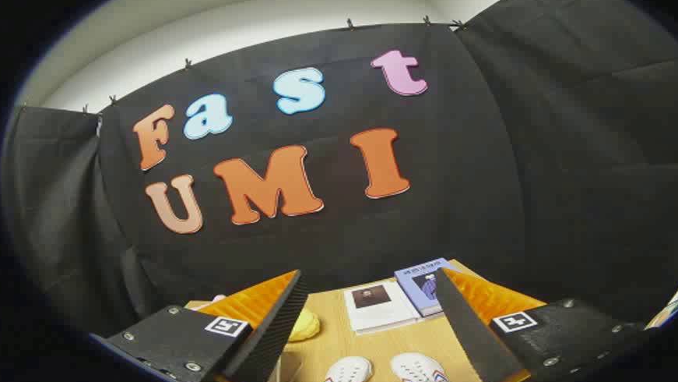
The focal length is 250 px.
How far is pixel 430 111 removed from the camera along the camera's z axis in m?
0.849

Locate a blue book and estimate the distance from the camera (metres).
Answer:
(423, 284), 0.639 metres

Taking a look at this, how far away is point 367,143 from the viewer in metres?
0.842

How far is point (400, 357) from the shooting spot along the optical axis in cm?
37.8

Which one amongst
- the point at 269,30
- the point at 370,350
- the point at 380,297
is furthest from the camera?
the point at 269,30

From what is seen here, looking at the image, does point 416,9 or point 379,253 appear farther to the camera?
point 416,9

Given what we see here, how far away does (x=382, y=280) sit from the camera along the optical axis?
2.660ft

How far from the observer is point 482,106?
0.851 meters

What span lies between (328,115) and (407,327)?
0.709 meters

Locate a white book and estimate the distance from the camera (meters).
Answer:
[380, 306], 0.629 meters

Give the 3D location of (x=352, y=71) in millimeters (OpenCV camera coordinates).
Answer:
(51, -440, 827)

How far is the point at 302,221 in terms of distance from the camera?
2.791ft

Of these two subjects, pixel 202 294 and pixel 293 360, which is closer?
pixel 293 360

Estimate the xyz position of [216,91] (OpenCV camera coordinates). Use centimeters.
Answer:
(-47.7, -37.7, 79.5)

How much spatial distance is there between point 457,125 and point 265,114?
73.2 centimetres

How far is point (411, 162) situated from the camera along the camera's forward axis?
2.810 ft

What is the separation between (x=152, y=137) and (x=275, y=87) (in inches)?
23.27

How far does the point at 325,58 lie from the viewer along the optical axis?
821 mm

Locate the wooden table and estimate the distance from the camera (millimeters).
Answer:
[370,351], 457 millimeters

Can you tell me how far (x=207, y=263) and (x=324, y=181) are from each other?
1.928 feet
